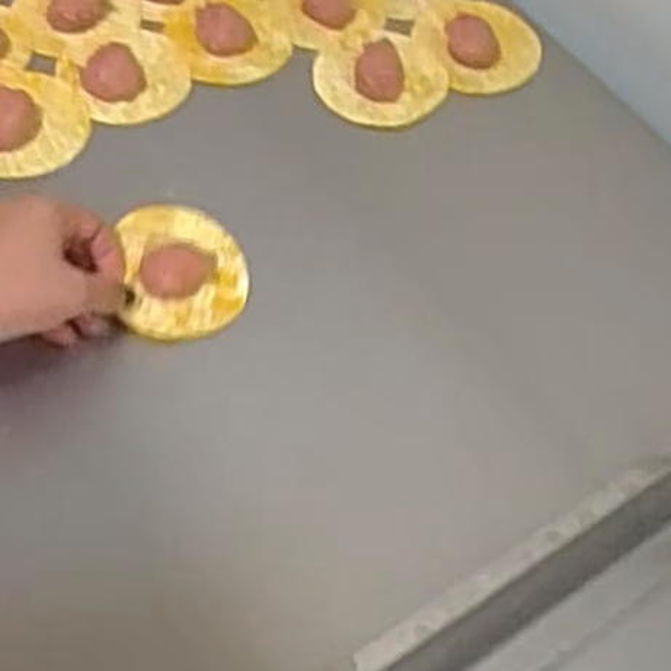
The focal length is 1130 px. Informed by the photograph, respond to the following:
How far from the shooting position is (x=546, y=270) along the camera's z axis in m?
0.674

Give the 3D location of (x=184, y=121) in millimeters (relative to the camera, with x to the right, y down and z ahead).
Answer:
(-92, -131, 683)

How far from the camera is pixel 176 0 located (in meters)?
0.731

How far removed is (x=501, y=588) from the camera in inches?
19.52

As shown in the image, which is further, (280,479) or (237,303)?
(280,479)

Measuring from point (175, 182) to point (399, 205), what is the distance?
13.6cm

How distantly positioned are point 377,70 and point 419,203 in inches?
3.54

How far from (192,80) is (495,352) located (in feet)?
0.827

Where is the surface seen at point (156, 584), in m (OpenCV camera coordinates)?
(-0.117, 0.163, 0.744)

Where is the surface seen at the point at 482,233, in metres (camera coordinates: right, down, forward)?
(0.088, -0.061, 0.683)

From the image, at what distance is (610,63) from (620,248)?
0.727 feet

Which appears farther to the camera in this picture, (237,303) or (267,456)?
(267,456)

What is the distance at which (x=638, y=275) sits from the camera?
66.4 centimetres

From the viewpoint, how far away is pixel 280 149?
68.5cm

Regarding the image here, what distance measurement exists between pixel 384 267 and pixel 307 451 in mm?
123

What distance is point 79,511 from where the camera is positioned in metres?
0.734

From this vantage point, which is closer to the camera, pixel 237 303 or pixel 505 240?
pixel 237 303

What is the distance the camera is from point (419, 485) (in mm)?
689

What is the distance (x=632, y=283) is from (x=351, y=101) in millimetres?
202

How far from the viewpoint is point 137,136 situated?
2.209ft

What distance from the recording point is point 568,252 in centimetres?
67.7
